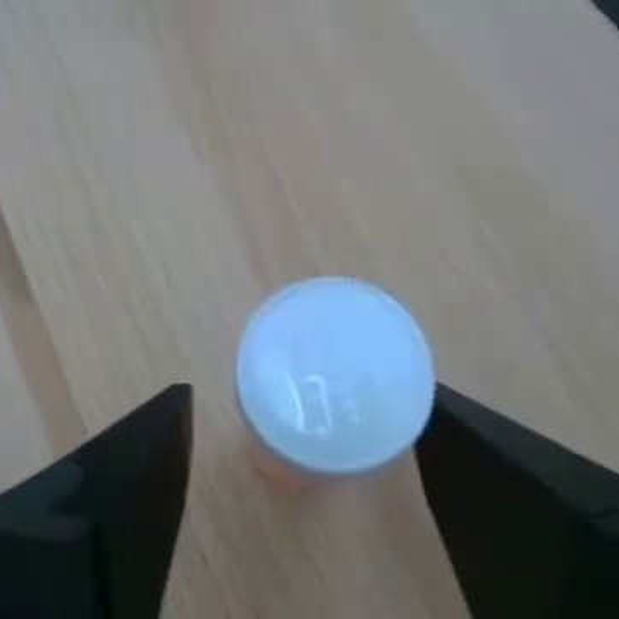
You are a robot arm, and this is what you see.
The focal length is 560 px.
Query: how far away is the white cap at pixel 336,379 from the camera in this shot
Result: From the lens, the white cap at pixel 336,379 is about 0.076 meters away.
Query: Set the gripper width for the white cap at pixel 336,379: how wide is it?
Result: The breadth of the white cap at pixel 336,379 is about 0.027 meters.
